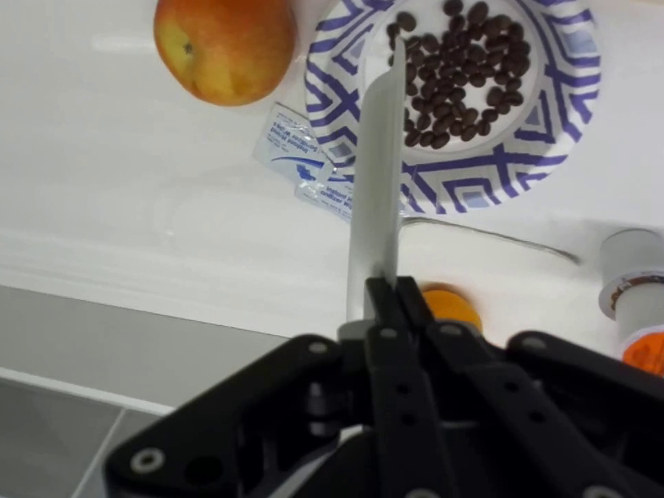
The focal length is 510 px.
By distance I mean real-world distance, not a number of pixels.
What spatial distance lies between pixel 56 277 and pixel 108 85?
29.0 cm

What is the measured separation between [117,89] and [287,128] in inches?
5.25

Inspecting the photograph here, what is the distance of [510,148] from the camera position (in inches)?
12.64

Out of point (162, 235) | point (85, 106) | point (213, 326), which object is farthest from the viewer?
point (213, 326)

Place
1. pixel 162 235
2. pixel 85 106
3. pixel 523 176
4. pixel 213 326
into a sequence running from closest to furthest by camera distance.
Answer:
pixel 523 176, pixel 85 106, pixel 162 235, pixel 213 326

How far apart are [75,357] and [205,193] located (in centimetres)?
26.7

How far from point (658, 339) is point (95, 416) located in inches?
19.42

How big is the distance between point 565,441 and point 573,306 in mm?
360

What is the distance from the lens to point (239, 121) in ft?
1.200

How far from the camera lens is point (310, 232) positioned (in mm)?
422

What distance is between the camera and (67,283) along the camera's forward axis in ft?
1.866

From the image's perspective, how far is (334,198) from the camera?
0.392 meters

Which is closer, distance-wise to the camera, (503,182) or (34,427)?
(503,182)

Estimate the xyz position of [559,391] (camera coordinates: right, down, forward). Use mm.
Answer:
(50, 32, 115)

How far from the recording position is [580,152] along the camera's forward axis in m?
0.324

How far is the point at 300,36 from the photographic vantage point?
315 mm

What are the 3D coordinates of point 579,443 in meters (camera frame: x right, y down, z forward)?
(0.039, 0.031, 0.083)

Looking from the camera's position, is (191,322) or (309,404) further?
(191,322)

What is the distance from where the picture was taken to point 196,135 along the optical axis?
38.3 cm

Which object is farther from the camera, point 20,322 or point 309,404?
point 20,322

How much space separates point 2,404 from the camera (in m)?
0.529

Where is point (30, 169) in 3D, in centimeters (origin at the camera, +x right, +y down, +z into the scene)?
(-27.8, -7.3, 45.3)

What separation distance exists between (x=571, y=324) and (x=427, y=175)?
18.7 cm
